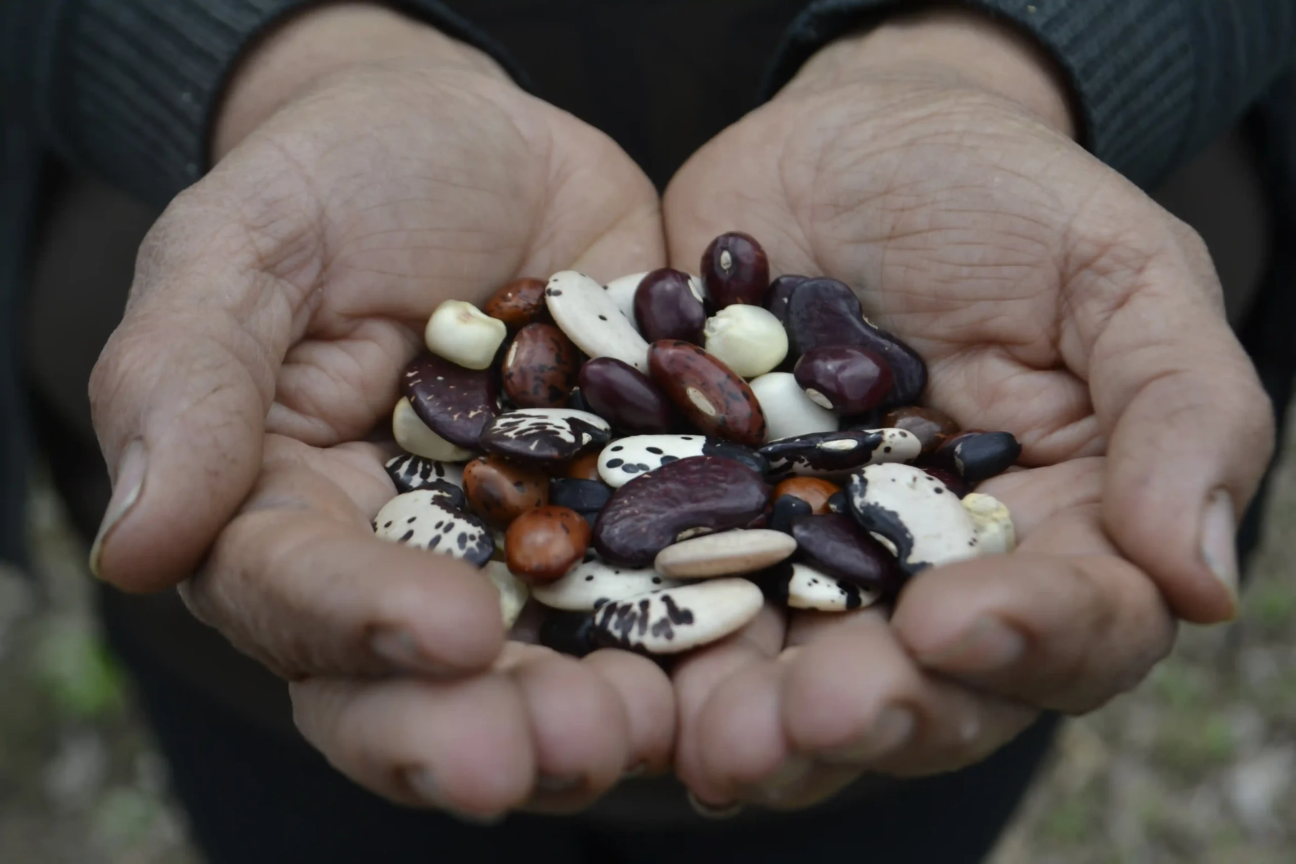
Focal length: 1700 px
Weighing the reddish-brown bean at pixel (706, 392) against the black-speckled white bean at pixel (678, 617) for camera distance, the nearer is the black-speckled white bean.
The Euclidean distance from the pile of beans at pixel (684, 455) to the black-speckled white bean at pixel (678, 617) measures 1.4 inches.
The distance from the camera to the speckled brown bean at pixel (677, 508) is 9.1 inches.
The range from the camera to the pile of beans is 9.7 inches.
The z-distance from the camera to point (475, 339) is 10.2 inches.
